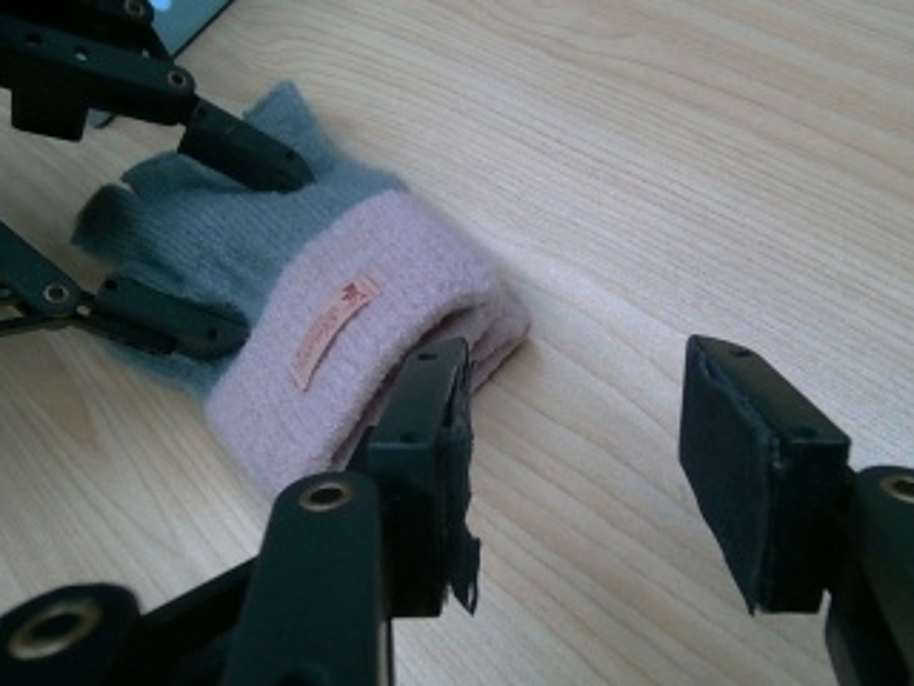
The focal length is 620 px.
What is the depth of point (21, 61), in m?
0.162
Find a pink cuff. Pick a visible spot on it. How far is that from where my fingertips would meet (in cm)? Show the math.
Where the fingertips would meet: at (573, 378), depth ≈ 11.2 cm
Pink cuff: at (389, 287), depth ≈ 15.6 cm
Forward = object depth − fingertip depth = 15.6 − 11.2 = 4.4 cm
Right of the fingertips ≈ -4.3 cm
Down from the fingertips ≈ -2.0 cm
Distance = √(forward² + right² + down²) = √(4.4² + (-4.3)² + (-2.0)²) = 6.5 cm
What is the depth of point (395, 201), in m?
0.173
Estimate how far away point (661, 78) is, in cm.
22.4
